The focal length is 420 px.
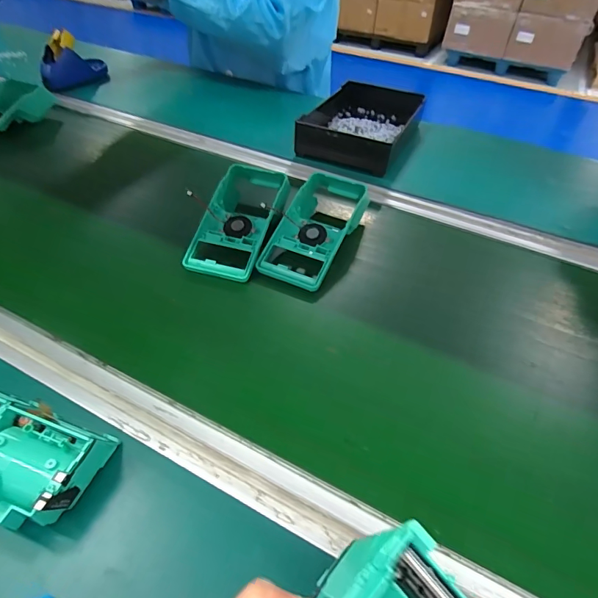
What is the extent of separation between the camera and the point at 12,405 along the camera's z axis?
0.31 meters

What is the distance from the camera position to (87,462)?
0.29m

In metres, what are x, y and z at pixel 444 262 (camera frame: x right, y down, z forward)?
(0.270, -0.067, 0.769)

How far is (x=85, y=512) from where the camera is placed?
30.2 centimetres

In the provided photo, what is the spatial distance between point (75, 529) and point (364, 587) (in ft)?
0.76

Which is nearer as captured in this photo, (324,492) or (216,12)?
(324,492)

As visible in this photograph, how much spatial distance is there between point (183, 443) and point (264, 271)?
8.60 inches

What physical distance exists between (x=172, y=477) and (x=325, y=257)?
0.905ft

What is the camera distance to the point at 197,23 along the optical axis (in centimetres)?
86.5

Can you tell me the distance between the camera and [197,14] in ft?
2.74

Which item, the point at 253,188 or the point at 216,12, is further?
the point at 216,12

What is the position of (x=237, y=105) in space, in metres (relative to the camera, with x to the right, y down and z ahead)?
(-0.135, -0.427, 0.917)

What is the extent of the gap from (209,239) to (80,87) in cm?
64.1

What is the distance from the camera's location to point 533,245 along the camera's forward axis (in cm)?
56.0

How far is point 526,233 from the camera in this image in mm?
568

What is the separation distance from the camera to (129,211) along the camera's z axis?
63.8 cm

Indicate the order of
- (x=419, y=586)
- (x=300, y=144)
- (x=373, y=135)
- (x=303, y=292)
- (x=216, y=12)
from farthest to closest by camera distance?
(x=216, y=12) > (x=373, y=135) > (x=300, y=144) > (x=303, y=292) > (x=419, y=586)

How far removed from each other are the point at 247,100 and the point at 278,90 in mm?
109

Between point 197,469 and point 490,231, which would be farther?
point 490,231

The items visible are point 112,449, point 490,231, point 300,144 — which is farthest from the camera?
point 300,144

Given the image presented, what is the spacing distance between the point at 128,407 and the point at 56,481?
8.3cm

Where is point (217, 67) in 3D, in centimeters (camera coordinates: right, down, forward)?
(-18.9, -53.6, 96.2)

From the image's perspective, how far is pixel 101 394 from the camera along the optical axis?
1.152 ft
